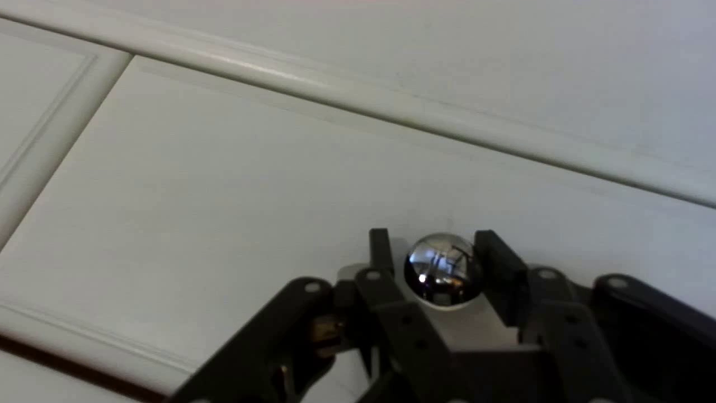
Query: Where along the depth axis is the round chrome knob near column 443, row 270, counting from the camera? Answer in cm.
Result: 15.8
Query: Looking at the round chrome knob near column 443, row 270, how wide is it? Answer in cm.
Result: 2.8
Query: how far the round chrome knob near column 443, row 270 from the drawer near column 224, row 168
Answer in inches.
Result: 4.4
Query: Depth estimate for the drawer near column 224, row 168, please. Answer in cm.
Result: 19.3
